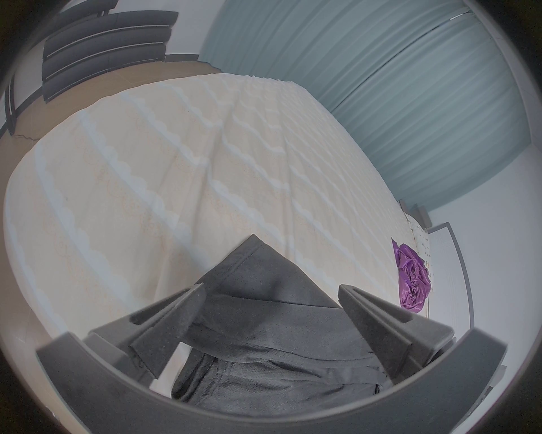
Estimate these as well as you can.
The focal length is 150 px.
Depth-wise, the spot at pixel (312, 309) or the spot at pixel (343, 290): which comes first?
The spot at pixel (343, 290)

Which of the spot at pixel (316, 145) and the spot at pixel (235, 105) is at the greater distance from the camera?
The spot at pixel (316, 145)

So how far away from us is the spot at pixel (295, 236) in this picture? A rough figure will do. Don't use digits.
Eight inches

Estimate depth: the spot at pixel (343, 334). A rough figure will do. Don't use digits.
Seven inches

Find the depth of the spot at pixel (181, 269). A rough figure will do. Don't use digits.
Five inches

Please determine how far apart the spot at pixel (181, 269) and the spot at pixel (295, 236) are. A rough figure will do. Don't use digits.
Six inches

